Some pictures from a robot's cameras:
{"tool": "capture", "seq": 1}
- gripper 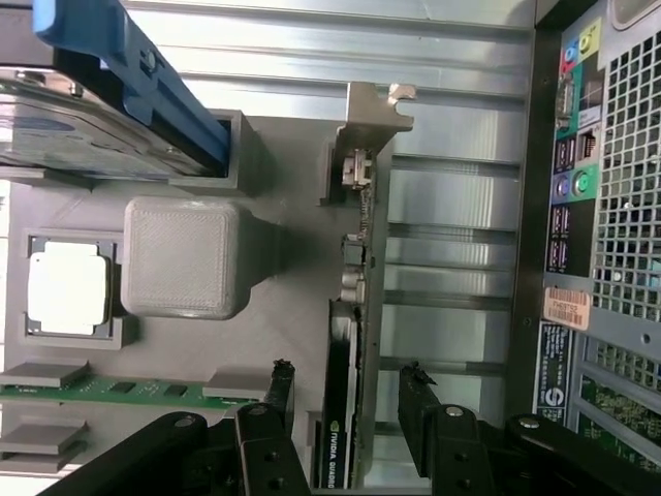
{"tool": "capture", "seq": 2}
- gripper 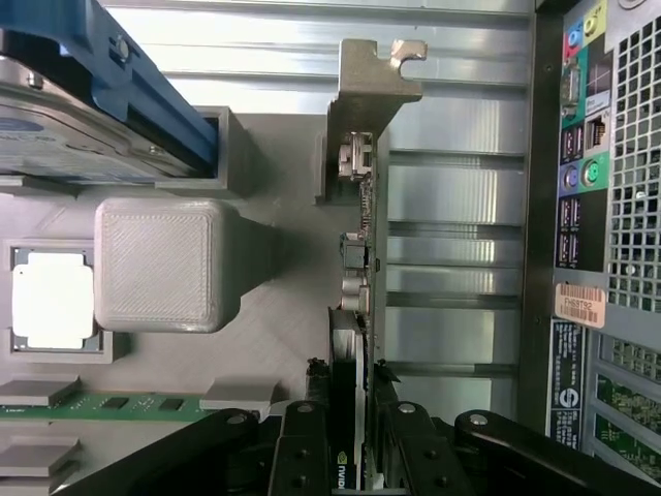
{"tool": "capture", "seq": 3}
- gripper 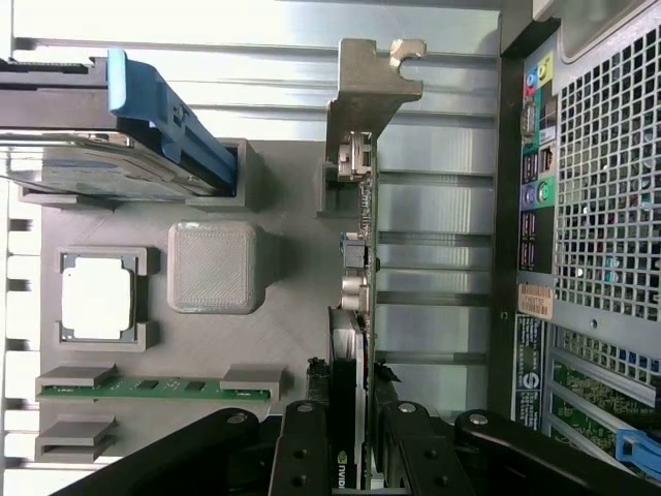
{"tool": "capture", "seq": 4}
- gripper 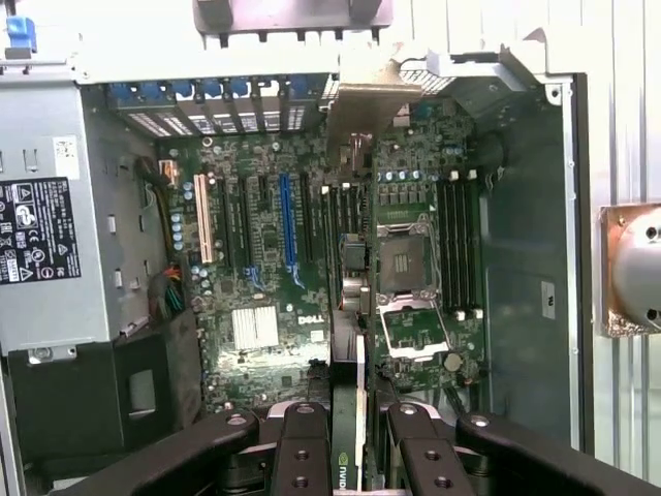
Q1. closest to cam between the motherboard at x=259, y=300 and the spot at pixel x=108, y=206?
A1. Looking at the motherboard at x=259, y=300 and the spot at pixel x=108, y=206, what sits nearer the lens is the spot at pixel x=108, y=206.

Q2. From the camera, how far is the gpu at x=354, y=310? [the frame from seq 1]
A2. Relative to the camera, the gpu at x=354, y=310 sits at a depth of 6.4 inches.

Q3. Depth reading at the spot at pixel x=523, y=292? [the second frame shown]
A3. The spot at pixel x=523, y=292 is at a depth of 8.6 inches.

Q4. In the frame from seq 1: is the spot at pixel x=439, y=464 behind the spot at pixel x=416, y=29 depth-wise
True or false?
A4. false

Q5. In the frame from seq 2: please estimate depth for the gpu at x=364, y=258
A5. The gpu at x=364, y=258 appears at a camera distance of 5.7 inches.

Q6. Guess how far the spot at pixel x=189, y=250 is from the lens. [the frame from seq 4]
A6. The camera's distance to the spot at pixel x=189, y=250 comes out to 15.9 inches.

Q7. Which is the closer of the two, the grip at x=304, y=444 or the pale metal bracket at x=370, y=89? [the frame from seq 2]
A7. Of the grip at x=304, y=444 and the pale metal bracket at x=370, y=89, the one in front from the camera's view is the grip.

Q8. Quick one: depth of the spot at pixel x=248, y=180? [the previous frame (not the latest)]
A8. The spot at pixel x=248, y=180 lies at roughly 9.1 inches from the camera.

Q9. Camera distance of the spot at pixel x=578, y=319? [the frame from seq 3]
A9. In camera coordinates, the spot at pixel x=578, y=319 has a depth of 7.6 inches.

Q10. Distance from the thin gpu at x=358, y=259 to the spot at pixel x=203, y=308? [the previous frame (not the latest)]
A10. Straight-line distance, the spot at pixel x=203, y=308 to the thin gpu at x=358, y=259: 2.2 inches.

